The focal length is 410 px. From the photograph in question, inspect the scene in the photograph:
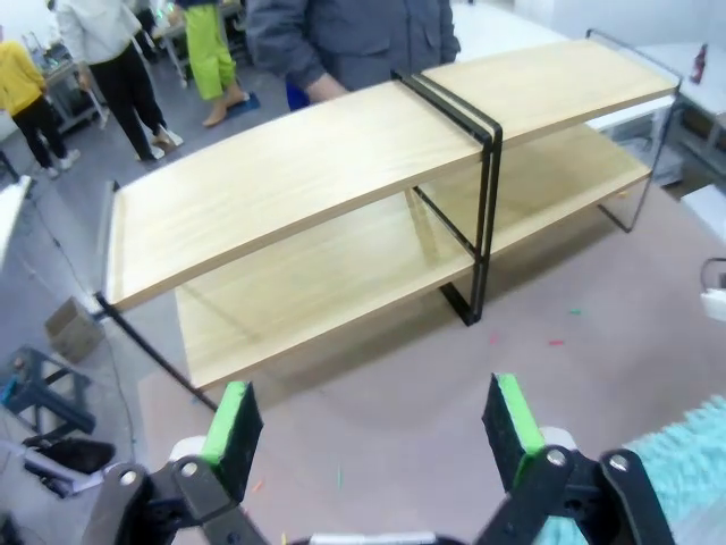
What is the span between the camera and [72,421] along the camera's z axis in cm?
116.7

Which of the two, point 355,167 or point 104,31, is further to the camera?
point 104,31

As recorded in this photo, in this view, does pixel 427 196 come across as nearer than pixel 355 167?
No

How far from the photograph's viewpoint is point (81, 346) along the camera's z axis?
1449 mm

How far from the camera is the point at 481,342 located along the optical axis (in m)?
0.632

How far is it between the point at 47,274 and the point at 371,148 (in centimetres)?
228.7

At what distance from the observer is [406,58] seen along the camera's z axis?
2.606 ft

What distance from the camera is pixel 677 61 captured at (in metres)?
1.380

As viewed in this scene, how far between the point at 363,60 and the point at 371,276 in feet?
1.632

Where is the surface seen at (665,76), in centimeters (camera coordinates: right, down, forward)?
(48.0, -32.0, 46.9)

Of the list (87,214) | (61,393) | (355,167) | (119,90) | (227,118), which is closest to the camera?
(355,167)

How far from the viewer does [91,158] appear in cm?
254.7

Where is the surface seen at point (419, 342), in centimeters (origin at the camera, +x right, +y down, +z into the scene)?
(9.0, 10.2, 64.9)

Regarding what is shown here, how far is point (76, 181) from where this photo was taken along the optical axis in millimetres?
2389

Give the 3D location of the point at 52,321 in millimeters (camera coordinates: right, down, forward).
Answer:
(-1304, 182, 1381)

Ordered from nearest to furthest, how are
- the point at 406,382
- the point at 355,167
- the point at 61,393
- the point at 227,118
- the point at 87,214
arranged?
the point at 355,167 < the point at 406,382 < the point at 61,393 < the point at 87,214 < the point at 227,118

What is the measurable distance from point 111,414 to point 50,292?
0.954m

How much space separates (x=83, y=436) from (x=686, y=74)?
9.832ft

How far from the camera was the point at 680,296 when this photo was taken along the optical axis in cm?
61.3

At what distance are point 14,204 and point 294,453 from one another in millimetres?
1505

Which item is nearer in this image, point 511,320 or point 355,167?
point 355,167

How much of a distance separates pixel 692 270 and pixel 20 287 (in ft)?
9.533

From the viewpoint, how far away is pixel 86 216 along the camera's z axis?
208.3 cm
